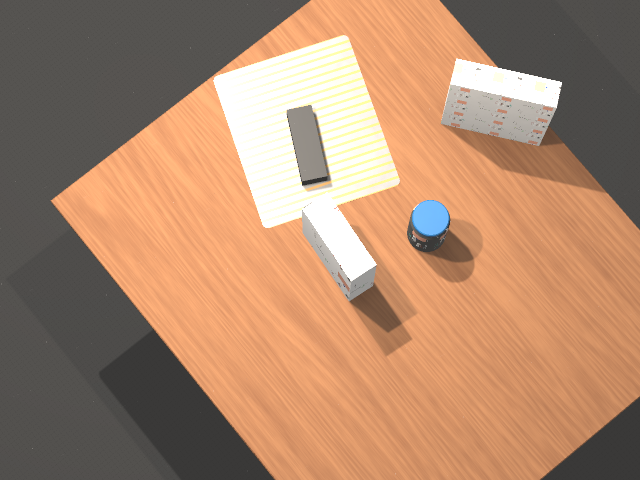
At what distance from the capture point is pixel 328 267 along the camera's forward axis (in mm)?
3696

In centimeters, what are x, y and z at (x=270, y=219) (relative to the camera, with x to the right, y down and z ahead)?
(-10.2, -4.2, 375.4)

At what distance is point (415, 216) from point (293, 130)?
1.109ft

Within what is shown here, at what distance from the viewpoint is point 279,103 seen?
149.91 inches

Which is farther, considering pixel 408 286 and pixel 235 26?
pixel 235 26

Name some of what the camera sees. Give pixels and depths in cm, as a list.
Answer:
- block (306, 145): 375.0 cm

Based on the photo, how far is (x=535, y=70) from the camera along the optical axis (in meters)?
4.567

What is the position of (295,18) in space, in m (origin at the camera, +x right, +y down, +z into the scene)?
(-0.052, -0.469, 3.848)

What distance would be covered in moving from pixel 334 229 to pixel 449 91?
356mm

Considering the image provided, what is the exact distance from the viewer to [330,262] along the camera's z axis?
3622 millimetres

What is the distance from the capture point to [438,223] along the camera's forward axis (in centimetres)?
360.4

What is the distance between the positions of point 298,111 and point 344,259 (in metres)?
0.404

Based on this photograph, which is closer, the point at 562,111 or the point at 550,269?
the point at 550,269

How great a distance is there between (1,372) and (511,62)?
1478 millimetres

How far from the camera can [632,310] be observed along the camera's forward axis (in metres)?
3.718

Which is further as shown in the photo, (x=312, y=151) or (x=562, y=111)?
(x=562, y=111)

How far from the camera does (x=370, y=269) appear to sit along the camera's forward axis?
138.61 inches

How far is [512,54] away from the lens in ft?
15.012
